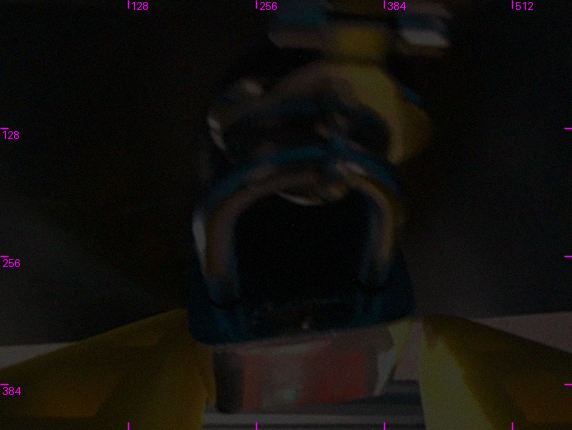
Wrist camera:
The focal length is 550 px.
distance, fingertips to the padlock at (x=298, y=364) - 0.6 inches
